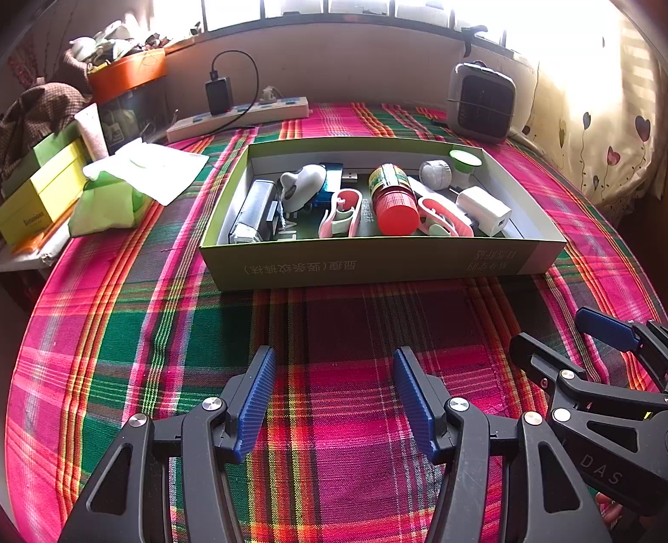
Where along the depth axis is the point at (481, 128), counting from the camera? No need to be exact.
345 mm

Depth order question: does the point at (539, 140) come after the point at (123, 414) going away from the camera?
yes

Distance of the point at (317, 156) from the lens? No need to be exact.
236 mm

Quick one: depth of the point at (537, 314)? No need to be exact.
140 mm

Which is farther from the spot the photo was taken from, the point at (536, 331) or the point at (479, 198)?
the point at (479, 198)

Work out how far the point at (481, 128) is from the point at (536, 331). No need to be exact.
369 mm

